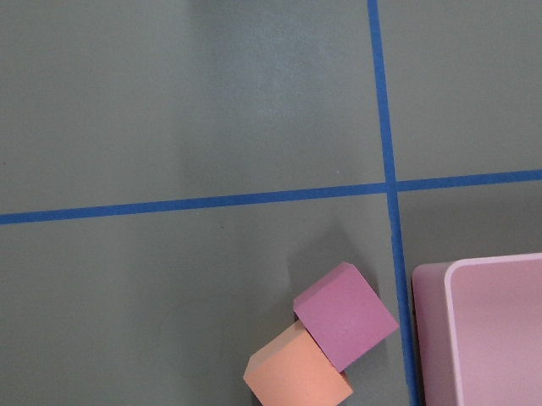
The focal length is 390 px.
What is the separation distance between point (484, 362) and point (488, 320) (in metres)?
0.038

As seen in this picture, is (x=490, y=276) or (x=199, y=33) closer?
(x=490, y=276)

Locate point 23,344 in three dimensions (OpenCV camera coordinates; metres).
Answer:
(-0.232, 0.134, 0.365)

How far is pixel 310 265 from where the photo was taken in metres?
0.364

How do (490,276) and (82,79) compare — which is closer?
(490,276)

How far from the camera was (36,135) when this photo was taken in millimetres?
382

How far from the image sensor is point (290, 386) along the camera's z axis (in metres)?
0.289

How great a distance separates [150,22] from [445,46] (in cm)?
29.2

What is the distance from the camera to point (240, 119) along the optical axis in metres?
0.378

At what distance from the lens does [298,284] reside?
36.2 cm

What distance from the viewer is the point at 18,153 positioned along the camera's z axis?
0.381 m

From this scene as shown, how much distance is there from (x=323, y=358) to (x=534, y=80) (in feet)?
1.076

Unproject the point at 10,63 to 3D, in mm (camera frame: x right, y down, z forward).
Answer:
(-261, -138, 389)

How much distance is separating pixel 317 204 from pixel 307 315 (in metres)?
0.114

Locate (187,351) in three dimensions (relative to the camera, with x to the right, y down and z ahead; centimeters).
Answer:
(-7.7, 13.8, 36.0)

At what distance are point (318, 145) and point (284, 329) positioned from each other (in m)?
0.176

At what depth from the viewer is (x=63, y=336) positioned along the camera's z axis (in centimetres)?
36.4

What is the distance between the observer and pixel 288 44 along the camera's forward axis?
383mm

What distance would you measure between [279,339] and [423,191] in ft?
0.621

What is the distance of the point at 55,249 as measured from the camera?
0.372 metres
